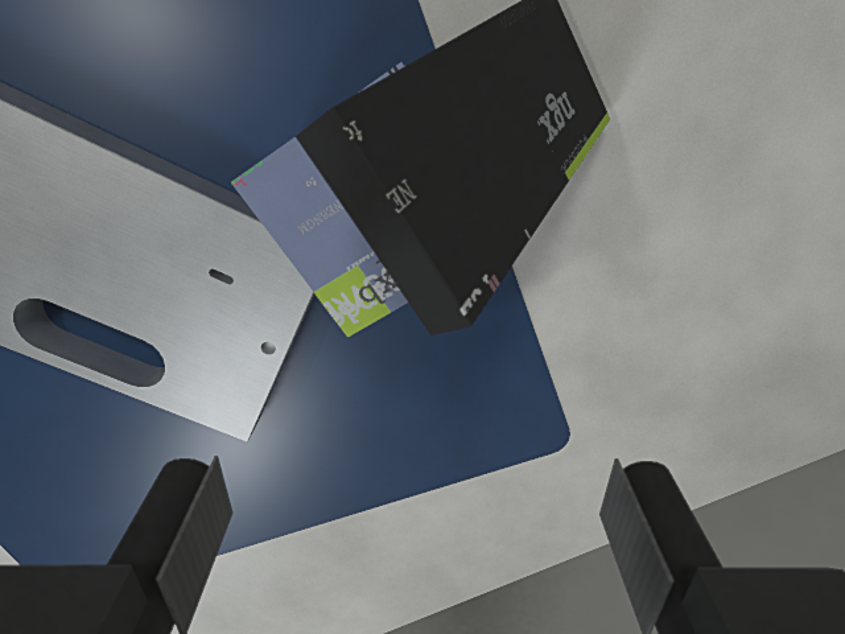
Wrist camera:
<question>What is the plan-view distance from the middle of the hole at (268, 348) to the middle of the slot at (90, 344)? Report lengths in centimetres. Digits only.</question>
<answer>9</answer>
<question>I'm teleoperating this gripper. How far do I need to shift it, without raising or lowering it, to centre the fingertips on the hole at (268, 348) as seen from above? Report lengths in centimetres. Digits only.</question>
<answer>9</answer>
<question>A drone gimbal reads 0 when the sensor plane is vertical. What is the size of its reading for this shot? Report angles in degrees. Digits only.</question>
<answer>66</answer>
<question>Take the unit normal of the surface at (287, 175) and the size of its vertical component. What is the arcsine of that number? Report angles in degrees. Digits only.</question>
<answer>90</answer>
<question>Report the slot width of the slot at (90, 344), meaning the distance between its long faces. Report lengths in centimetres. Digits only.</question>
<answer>3</answer>
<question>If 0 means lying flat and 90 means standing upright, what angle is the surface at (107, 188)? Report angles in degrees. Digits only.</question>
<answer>0</answer>
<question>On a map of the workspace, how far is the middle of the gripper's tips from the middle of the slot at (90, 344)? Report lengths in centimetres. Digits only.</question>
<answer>18</answer>
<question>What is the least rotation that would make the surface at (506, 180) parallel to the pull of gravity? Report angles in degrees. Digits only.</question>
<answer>33</answer>
